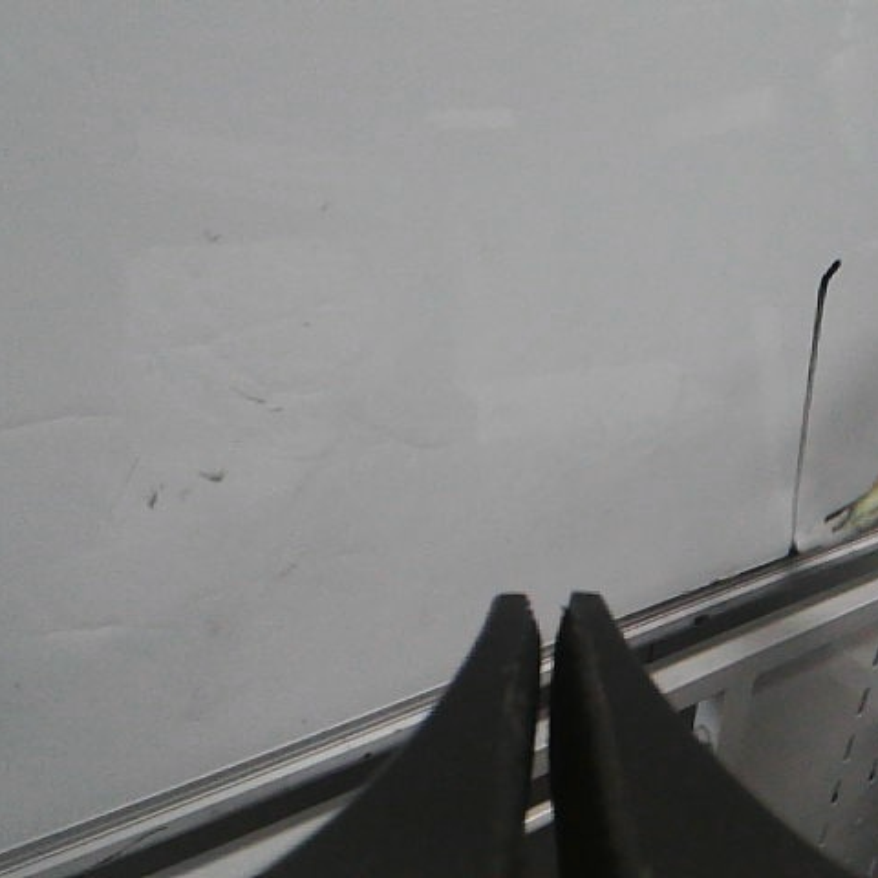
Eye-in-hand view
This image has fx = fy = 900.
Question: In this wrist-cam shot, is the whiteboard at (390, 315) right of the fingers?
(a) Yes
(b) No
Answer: (b)

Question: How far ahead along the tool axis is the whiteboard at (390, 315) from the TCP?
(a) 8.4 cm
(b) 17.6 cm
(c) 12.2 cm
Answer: (b)

